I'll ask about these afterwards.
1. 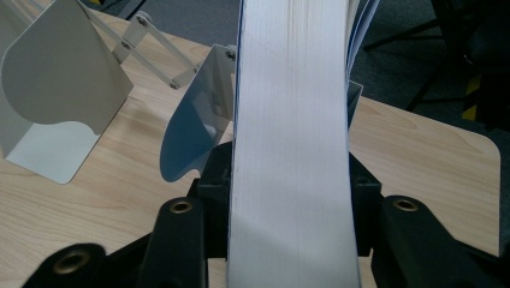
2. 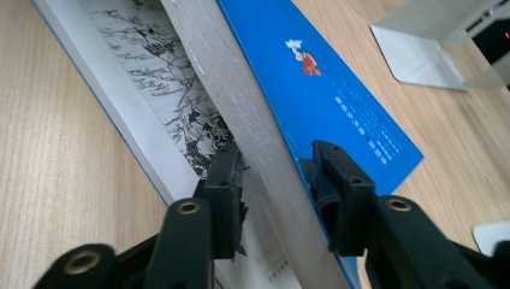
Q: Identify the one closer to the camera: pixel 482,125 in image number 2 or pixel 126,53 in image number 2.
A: pixel 126,53 in image number 2
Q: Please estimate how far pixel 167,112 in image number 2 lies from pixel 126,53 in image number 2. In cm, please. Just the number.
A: 5.0
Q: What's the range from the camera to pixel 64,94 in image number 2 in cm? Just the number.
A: 14.8
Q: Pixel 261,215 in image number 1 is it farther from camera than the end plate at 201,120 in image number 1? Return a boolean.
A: False
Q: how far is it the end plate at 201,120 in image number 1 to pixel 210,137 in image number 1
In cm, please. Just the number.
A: 4.0
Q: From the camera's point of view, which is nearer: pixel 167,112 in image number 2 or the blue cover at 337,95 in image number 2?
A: pixel 167,112 in image number 2
